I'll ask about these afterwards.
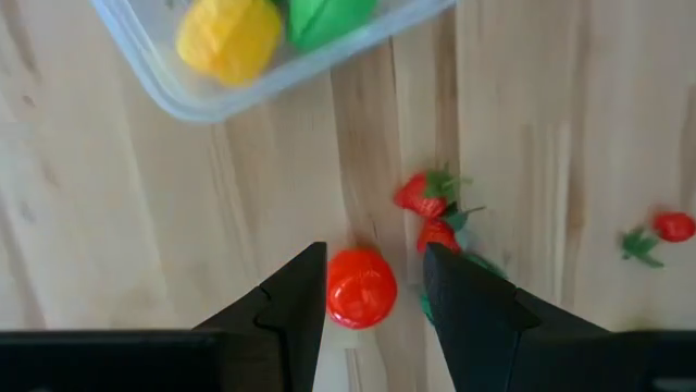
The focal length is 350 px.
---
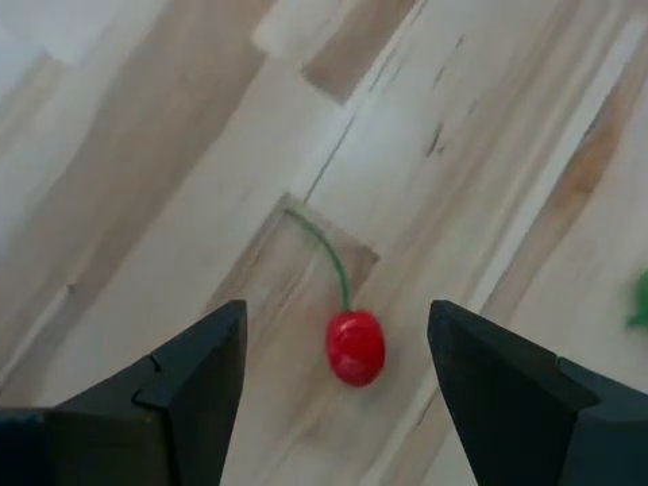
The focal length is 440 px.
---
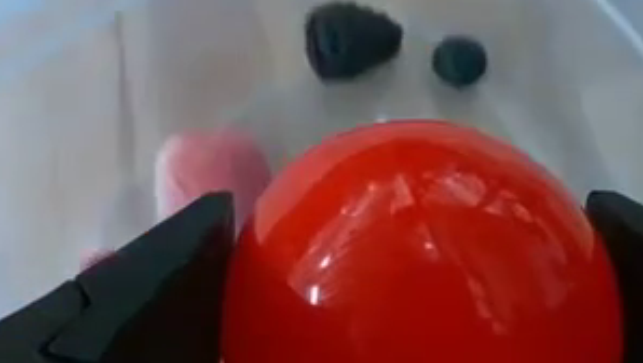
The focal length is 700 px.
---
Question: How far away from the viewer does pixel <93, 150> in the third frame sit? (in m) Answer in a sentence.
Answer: Pixel <93, 150> in the third frame sits about 0.212 meters away.

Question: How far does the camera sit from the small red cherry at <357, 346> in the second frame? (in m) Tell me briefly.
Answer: Around 0.150 meters.

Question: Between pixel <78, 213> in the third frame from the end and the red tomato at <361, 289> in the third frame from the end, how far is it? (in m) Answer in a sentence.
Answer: My estimate is 0.198 meters.

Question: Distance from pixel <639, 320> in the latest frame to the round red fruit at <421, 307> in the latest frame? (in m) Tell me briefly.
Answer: About 0.029 meters.

